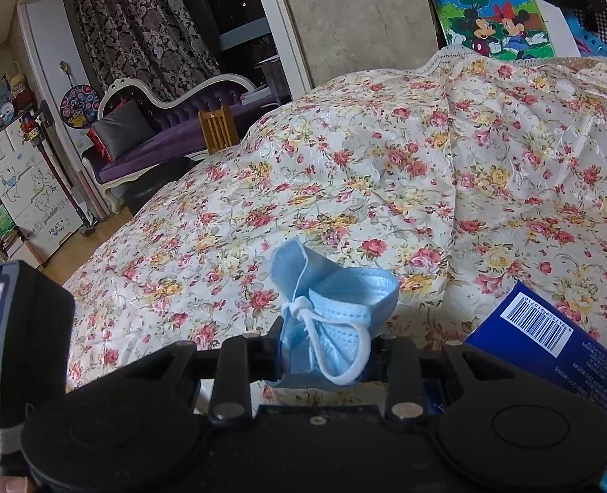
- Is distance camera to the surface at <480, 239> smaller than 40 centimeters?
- Yes
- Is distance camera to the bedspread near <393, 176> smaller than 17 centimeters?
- No
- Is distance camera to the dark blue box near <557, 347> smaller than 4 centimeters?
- No
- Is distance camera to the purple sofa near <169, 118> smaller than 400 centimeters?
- Yes
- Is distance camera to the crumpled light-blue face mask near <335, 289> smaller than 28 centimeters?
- Yes
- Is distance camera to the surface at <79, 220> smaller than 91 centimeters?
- No
